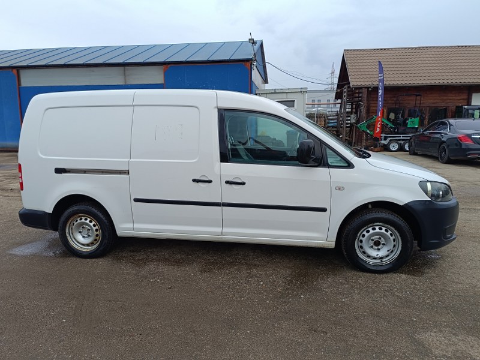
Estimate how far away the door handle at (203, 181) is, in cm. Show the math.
Opposite edges: (192, 180), (212, 181)
Real size ≈ 19.9 cm
Size in the image = sqrt((212 - 192)^2 + (181 - 180)^2) = 20 px
Focal length ≈ 330 px
Distance from the camera = focal length * real size / size in the image = 330 * 19.9 / 20 = 328.3 cm
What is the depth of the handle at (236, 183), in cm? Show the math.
Opposite edges: (224, 182), (245, 183)
Real size ≈ 20.2 cm
Size in the image = sqrt((245 - 224)^2 + (183 - 182)^2) = 21 px
Distance from the camera = focal length * real size / size in the image = 330 * 20.2 / 21 = 317.4 cm
